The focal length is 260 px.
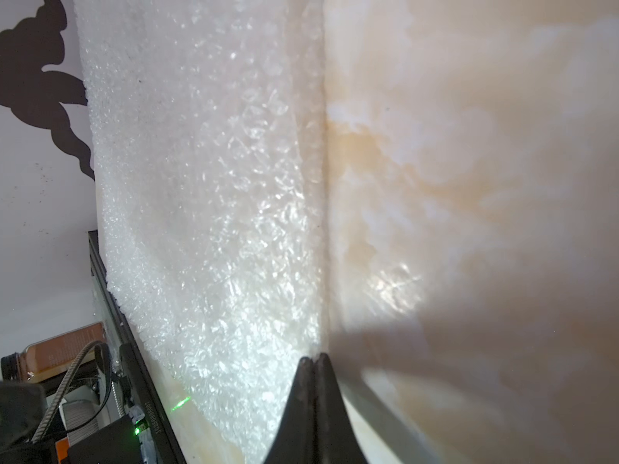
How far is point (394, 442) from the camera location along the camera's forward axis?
3.31 inches

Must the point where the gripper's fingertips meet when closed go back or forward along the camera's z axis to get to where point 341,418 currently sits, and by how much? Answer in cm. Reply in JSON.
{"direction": "back", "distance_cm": 3.0}

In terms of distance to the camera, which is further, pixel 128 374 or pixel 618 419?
pixel 128 374

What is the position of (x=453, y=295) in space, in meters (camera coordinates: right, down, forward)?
(0.037, 0.015, 0.065)

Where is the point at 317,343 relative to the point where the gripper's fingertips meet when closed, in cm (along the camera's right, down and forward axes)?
(0.0, -0.9, 0.5)

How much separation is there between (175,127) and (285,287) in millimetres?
112

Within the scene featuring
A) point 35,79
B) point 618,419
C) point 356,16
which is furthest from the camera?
point 35,79

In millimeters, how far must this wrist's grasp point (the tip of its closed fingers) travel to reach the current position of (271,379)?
41

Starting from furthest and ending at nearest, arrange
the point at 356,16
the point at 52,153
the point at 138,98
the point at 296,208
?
the point at 52,153
the point at 138,98
the point at 296,208
the point at 356,16

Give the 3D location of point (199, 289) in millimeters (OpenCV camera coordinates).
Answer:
(-67, 32, 162)

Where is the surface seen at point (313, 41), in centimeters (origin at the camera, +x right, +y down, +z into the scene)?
(0.1, -5.4, 7.8)

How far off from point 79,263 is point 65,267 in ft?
0.059

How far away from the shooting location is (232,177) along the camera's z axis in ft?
0.376

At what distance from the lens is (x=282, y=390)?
0.395 feet

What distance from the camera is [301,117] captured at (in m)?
0.085

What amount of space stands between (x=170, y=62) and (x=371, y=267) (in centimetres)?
15.1

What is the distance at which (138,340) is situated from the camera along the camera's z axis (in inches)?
12.11

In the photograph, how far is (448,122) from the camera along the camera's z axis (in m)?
0.059

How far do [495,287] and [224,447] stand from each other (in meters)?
0.195

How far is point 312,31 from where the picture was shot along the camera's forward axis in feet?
0.255

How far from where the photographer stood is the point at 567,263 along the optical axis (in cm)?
5.0

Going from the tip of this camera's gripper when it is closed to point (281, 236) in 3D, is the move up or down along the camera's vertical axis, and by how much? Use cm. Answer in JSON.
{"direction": "up", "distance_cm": 4.7}

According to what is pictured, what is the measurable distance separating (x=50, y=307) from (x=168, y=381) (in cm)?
38.4

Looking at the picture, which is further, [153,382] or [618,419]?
[153,382]

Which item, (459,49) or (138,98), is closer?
(459,49)

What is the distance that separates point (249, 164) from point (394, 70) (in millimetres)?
62

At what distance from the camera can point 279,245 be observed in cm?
10.6
